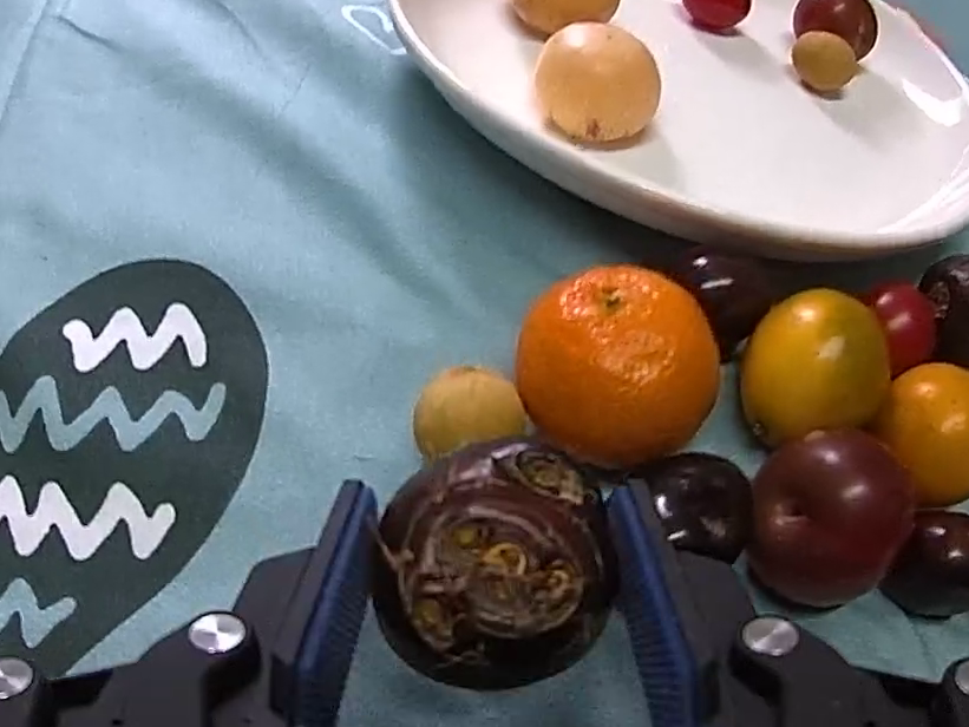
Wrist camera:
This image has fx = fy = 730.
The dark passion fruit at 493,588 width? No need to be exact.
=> 4 cm
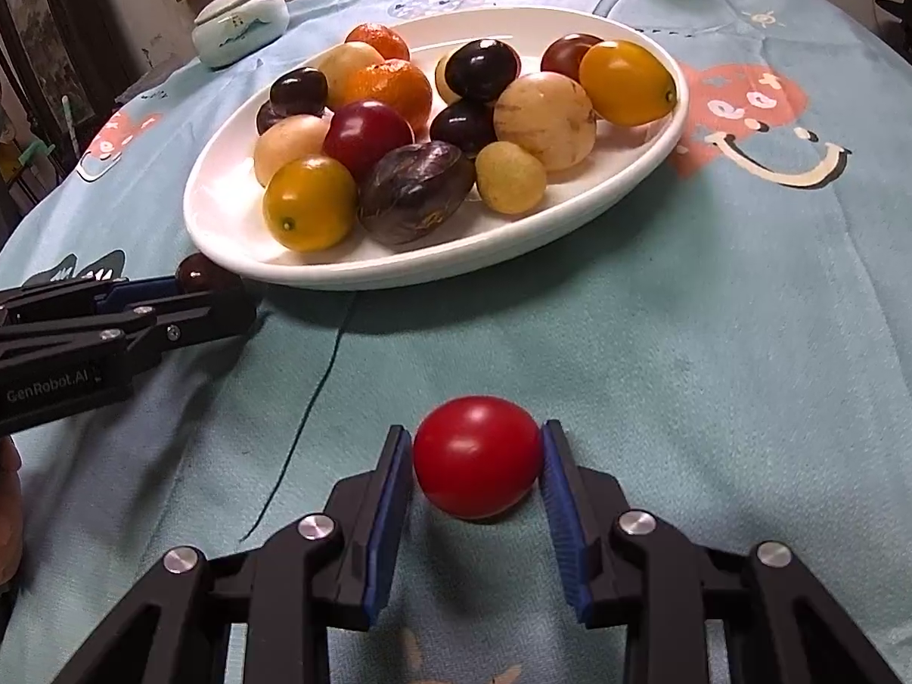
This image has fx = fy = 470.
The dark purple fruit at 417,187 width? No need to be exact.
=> 4 cm
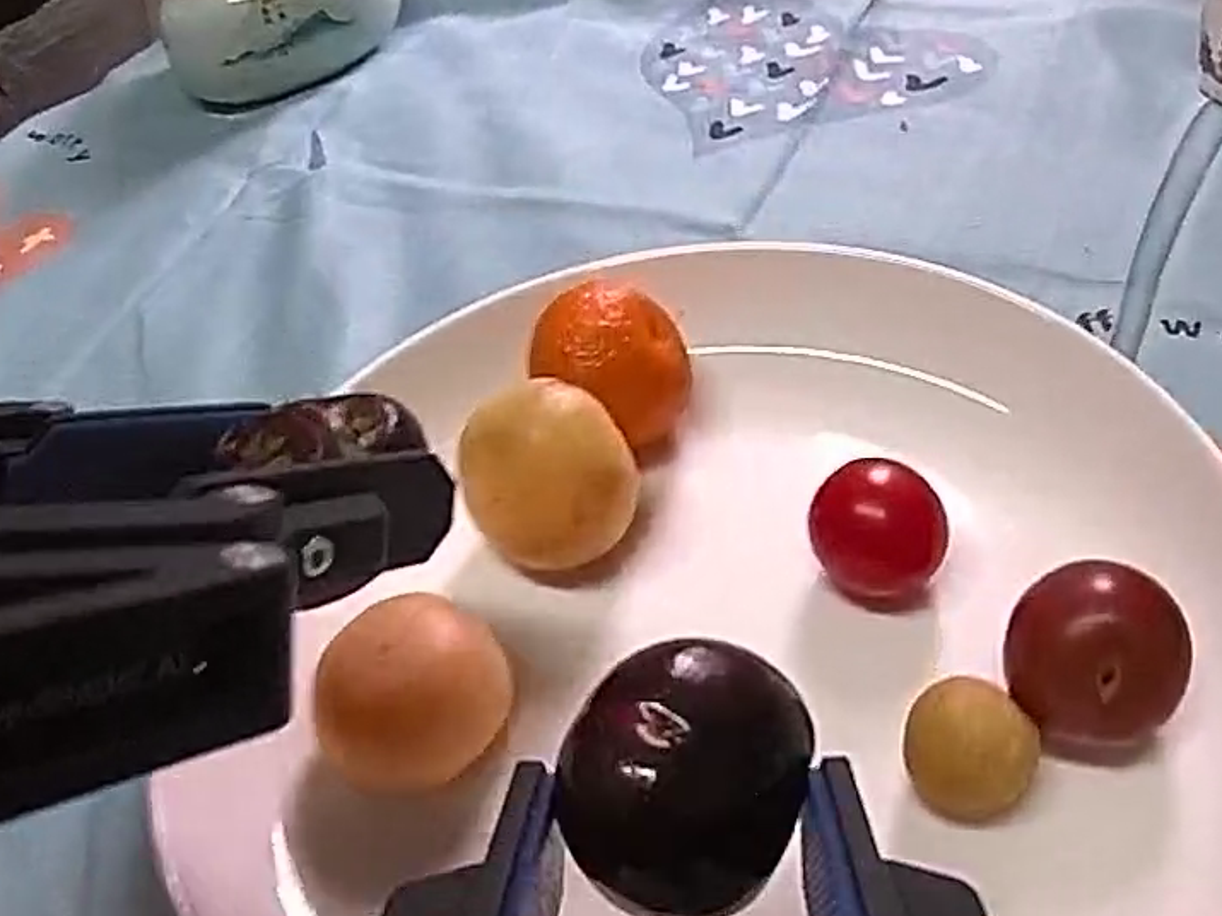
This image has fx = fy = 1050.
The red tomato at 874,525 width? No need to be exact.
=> 3 cm
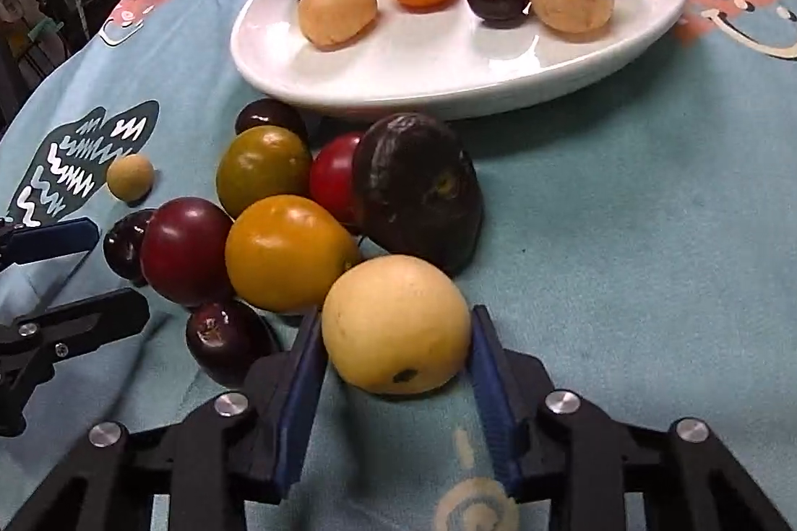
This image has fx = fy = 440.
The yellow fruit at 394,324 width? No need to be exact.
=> 4 cm
